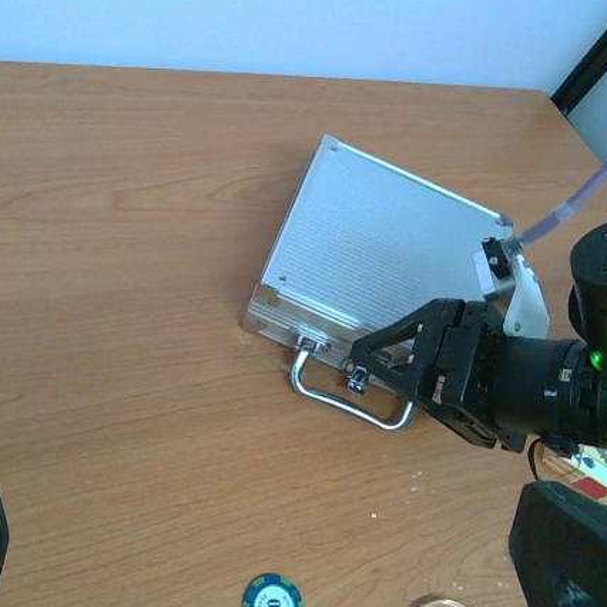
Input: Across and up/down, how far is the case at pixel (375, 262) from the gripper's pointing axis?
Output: Shift 95 mm to the right and 82 mm down.
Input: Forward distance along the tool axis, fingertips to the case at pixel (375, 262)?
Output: Looks like 362 mm.
